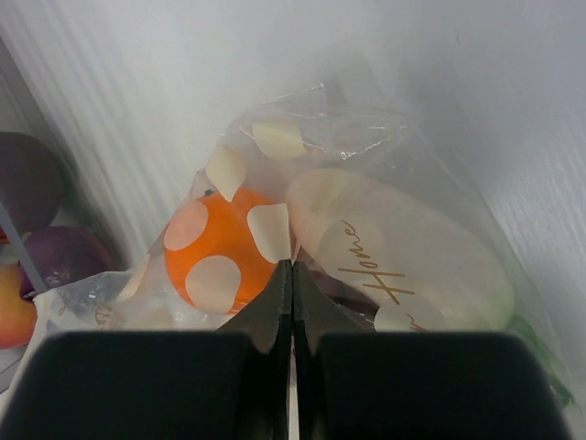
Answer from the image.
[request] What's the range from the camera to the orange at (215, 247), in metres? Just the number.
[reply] 0.162
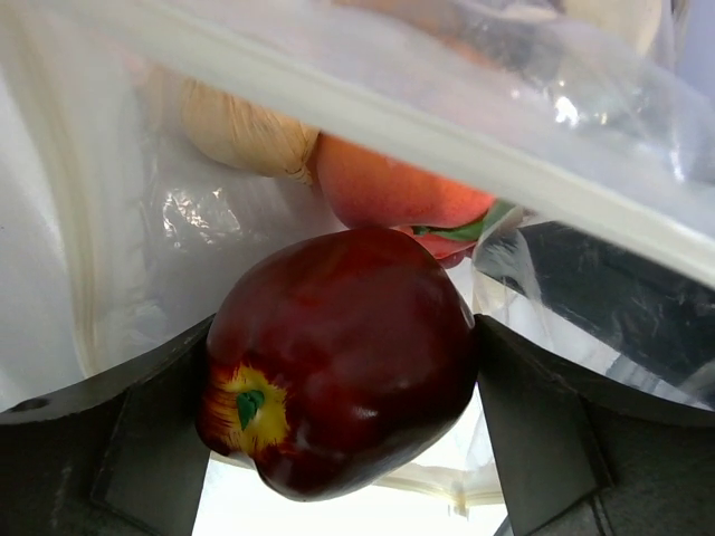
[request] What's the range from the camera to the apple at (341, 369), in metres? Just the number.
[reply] 0.094
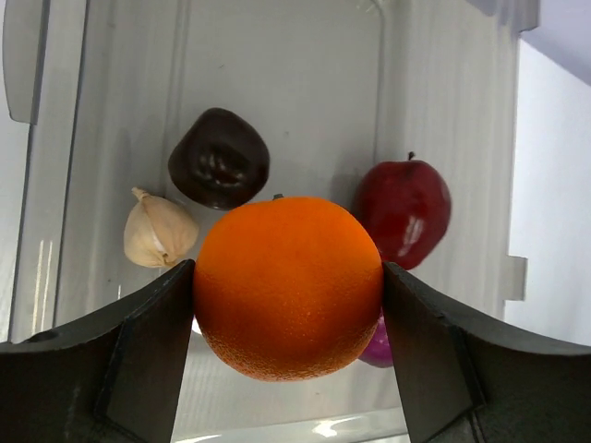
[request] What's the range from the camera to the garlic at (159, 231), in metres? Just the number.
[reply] 0.222
